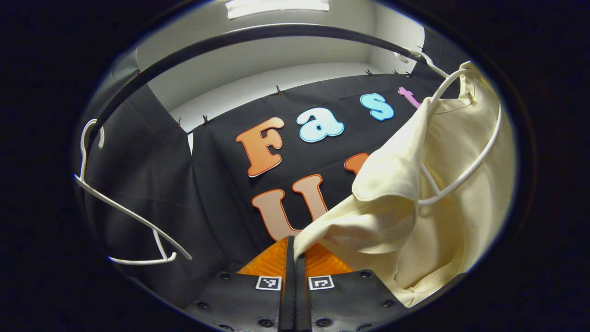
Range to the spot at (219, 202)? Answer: 26 inches
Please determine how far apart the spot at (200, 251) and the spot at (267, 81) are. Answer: 71 inches
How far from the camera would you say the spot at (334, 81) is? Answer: 34 inches
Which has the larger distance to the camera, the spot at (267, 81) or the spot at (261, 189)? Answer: the spot at (267, 81)
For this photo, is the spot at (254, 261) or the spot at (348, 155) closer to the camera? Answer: the spot at (254, 261)
